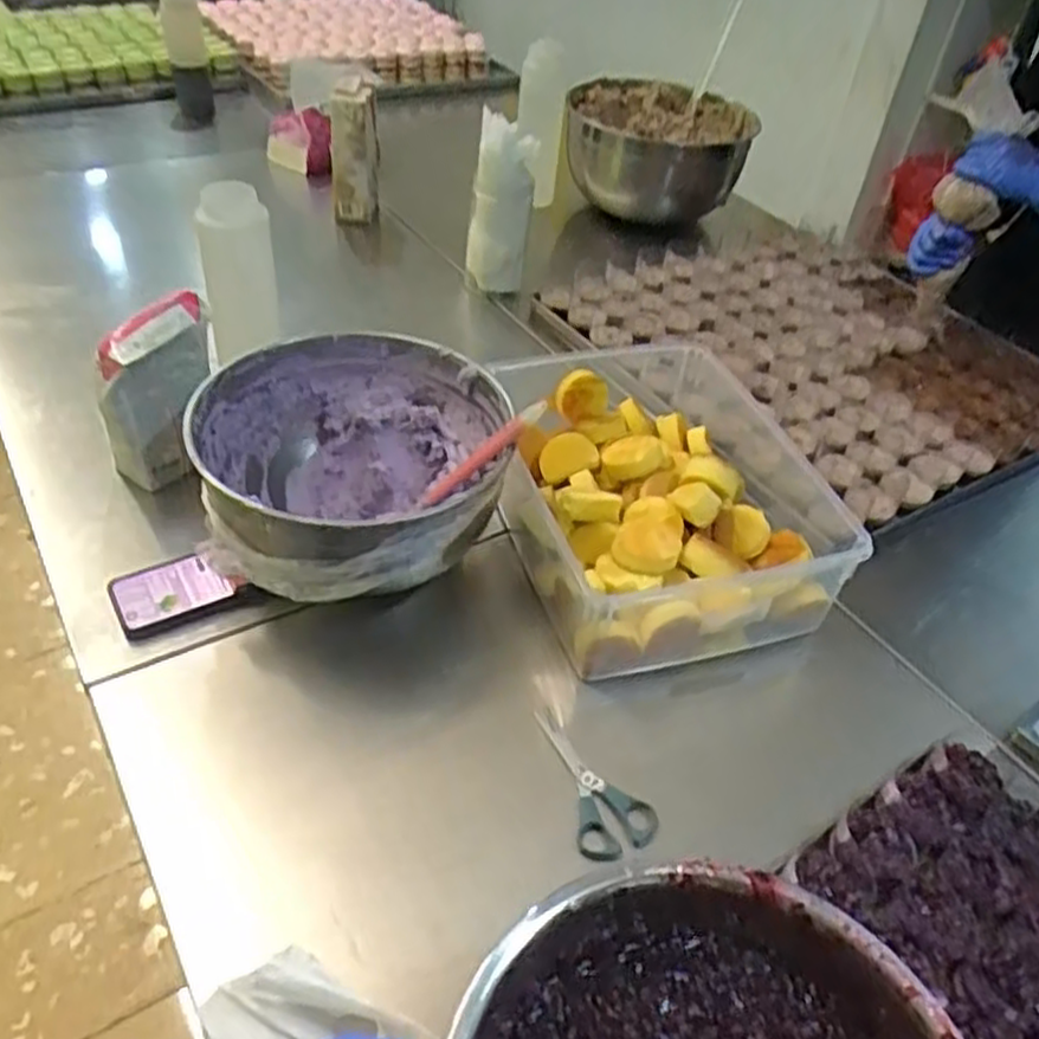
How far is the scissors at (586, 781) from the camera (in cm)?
73.2
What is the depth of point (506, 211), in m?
1.19
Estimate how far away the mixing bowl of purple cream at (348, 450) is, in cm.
85.6
